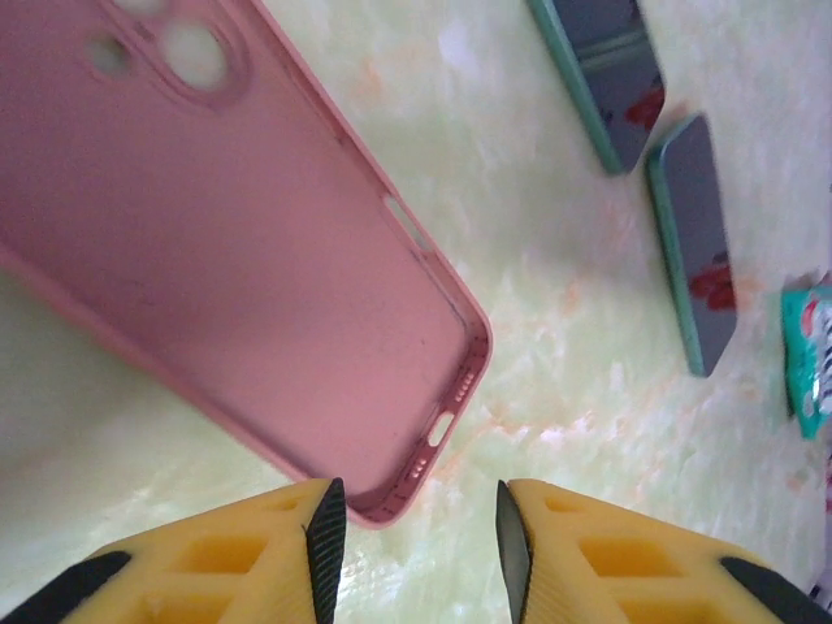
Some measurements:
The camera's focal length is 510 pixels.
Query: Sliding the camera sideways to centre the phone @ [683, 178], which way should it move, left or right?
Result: right
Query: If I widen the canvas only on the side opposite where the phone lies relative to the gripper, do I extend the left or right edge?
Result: left
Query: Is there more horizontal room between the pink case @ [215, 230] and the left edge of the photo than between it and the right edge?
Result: no
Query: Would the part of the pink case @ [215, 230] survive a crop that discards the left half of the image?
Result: no
